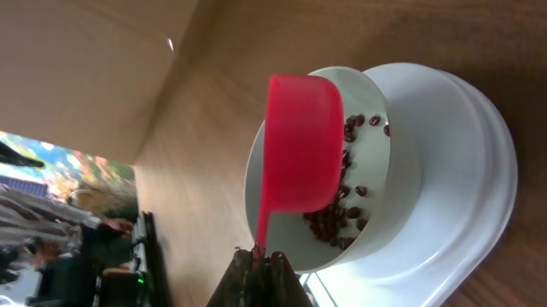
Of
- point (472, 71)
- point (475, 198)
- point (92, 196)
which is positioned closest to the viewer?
point (475, 198)

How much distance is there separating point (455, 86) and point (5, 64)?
3.214ft

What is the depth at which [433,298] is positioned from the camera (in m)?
0.168

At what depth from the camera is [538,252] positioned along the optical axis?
0.156m

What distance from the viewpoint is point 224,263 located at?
38.6 cm

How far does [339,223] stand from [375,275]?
37mm

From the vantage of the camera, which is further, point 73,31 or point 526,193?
point 73,31

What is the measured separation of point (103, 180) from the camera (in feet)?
8.253

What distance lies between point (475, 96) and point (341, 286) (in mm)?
144

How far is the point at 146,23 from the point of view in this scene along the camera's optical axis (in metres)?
0.827

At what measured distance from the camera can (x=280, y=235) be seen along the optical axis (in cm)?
20.6

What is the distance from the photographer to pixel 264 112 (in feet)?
1.325

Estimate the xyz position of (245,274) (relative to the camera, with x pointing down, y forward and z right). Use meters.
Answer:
(0.030, 0.076, -0.007)

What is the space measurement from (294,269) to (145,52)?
85.5 centimetres

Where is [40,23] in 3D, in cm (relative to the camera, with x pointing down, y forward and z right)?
(-32.0, 74.3, -57.1)

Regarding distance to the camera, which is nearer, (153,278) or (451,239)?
(451,239)

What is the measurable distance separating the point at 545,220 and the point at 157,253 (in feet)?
1.891

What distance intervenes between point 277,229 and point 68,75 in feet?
2.814

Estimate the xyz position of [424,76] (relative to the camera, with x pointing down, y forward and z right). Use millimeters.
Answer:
(-46, 185, 89)

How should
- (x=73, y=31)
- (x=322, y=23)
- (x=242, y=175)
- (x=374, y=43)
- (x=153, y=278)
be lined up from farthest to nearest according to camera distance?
(x=73, y=31)
(x=153, y=278)
(x=242, y=175)
(x=322, y=23)
(x=374, y=43)

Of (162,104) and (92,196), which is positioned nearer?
(162,104)

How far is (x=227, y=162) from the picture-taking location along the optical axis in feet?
1.490

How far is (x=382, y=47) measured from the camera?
27.4 cm
